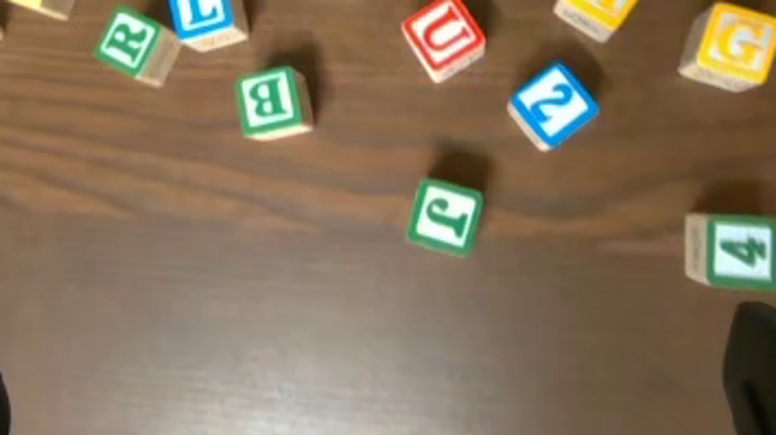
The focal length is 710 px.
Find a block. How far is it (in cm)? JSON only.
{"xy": [733, 38], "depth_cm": 31.6}
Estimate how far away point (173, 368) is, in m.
0.377
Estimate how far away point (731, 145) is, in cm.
34.0
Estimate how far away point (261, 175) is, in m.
0.379
